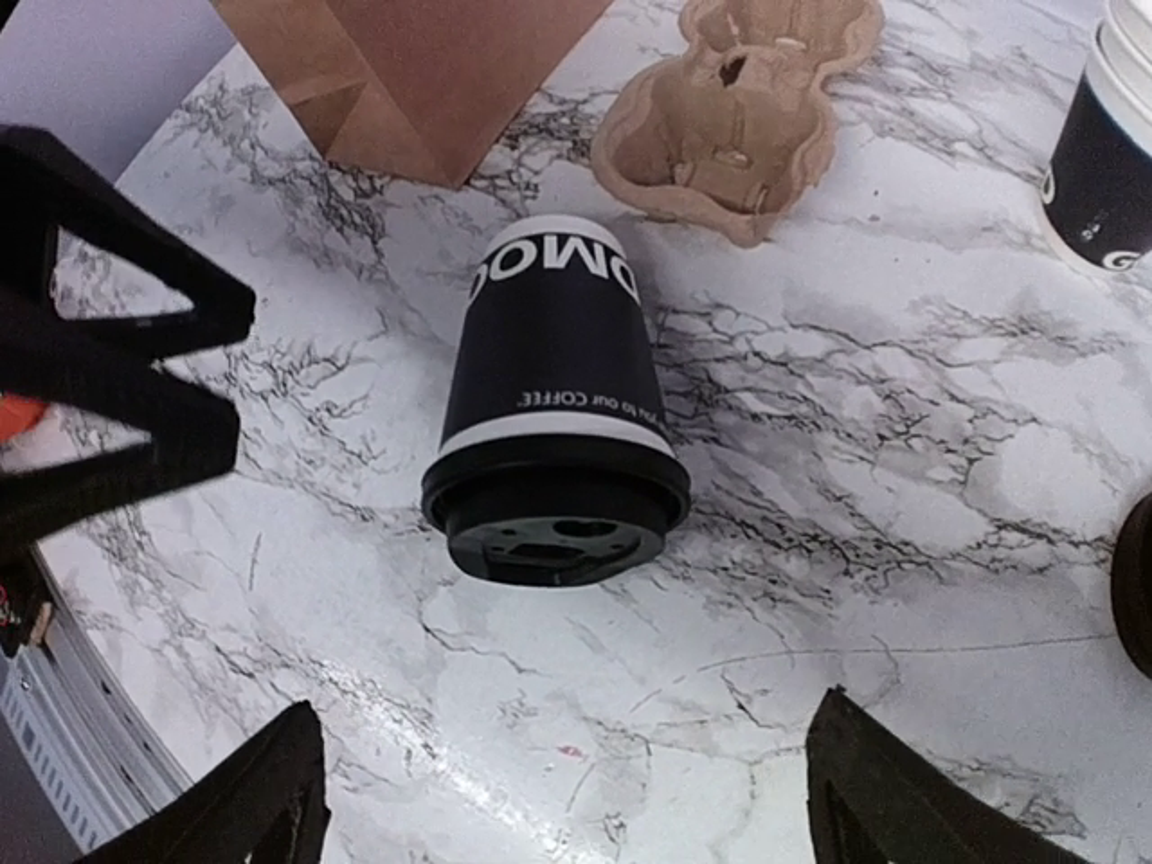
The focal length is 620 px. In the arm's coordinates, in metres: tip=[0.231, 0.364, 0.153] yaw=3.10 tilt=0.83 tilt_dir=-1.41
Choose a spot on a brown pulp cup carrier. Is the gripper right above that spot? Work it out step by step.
Brown pulp cup carrier: at (717, 135)
Where the gripper would land: (645, 688)
Offset right in the picture ≈ 0.055 m
Offset up in the picture ≈ 0.253 m
Picture right, in the arm's axes = (cos(yaw), sin(yaw)) = (cos(3.10), sin(3.10)) = (-0.999, 0.042)
Picture up, in the arm's axes = (-sin(yaw), cos(yaw)) = (-0.042, -0.999)
Move = offset right · picture right + offset up · picture up = 0.055 · (-0.999, 0.042) + 0.253 · (-0.042, -0.999) = (-0.066, -0.250) m
New position = tip + move = (0.231, 0.364) + (-0.066, -0.250) = (0.165, 0.114) m
Length of the move = √((-0.066)² + (-0.250)²) = 0.259 m
Lined up (within 0.02 m)? 0.259 ≥ 0.02, so no
